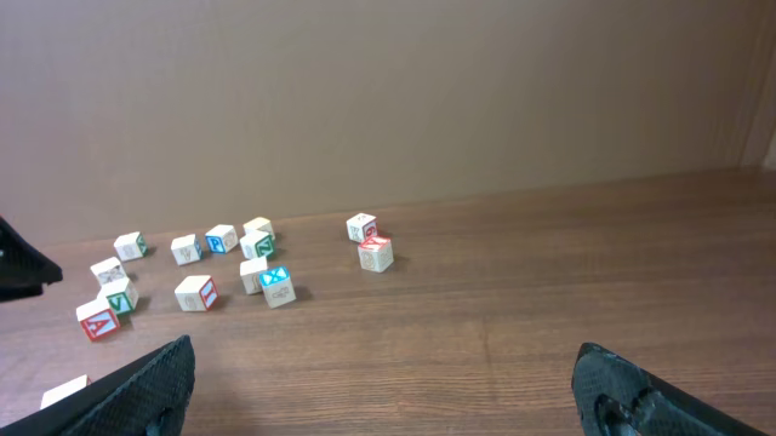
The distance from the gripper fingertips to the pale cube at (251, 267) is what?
0.398 meters.
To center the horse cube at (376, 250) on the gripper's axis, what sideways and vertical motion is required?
0.011 meters left and 0.154 meters down.
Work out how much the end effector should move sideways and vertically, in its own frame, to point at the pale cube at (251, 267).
0.158 meters left and 0.173 meters down.
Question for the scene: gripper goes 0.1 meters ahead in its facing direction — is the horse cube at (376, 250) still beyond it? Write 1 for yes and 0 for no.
1
